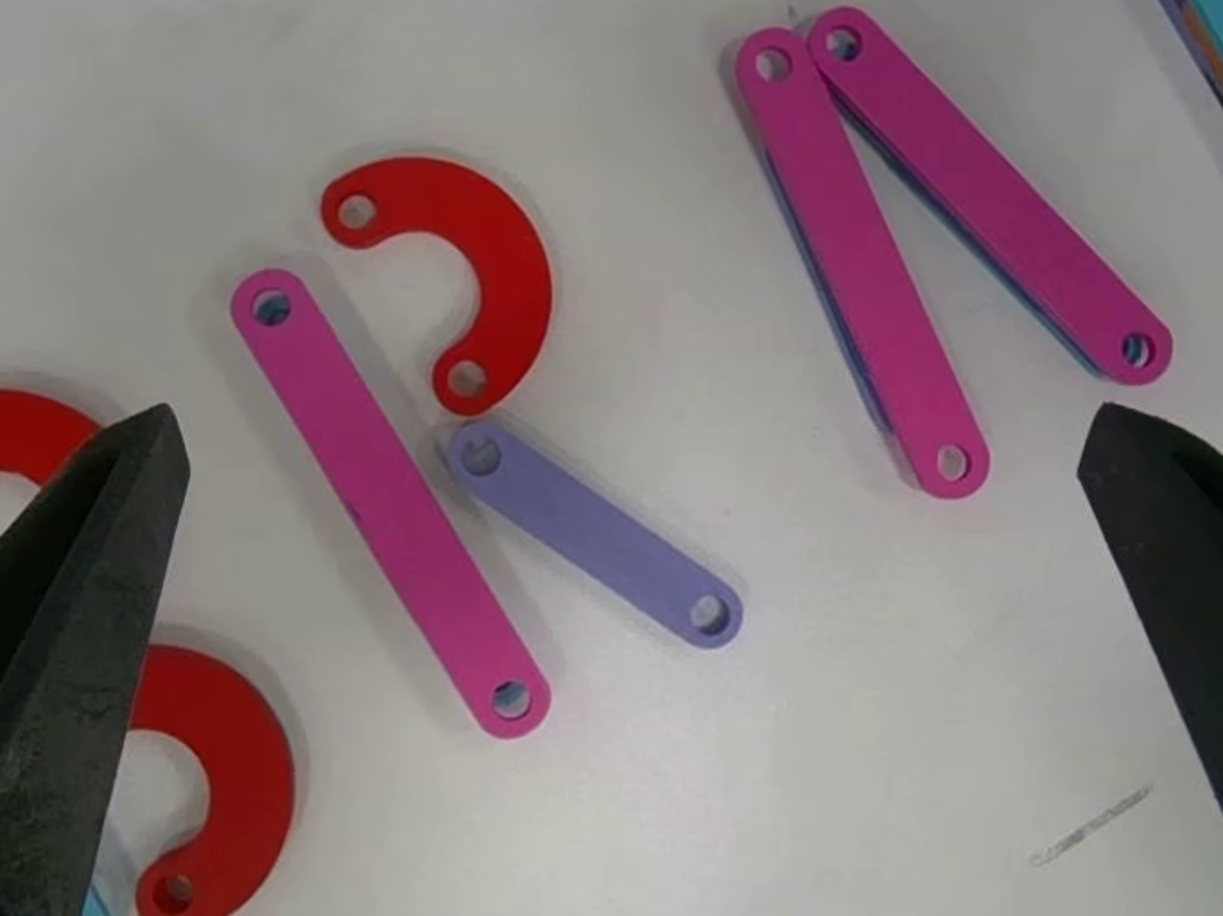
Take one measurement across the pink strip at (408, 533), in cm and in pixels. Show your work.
Physical span ≈ 13.1 cm
Edge pixels: (253, 276), (528, 732)
Span in pixels = √((528 - 253)² + (732 - 276)²) = 533 px
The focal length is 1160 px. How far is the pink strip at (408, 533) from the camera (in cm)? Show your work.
Depth = focal length × physical span / span in pixels = 1160 × 13.1 / 533 = 28.5 cm
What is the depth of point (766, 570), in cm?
30.4
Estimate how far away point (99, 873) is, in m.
0.28
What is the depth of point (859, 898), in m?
0.30
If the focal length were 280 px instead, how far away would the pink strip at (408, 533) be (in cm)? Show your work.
Depth = focal length × physical span / span in pixels = 280 × 13.1 / 533 = 6.9 cm
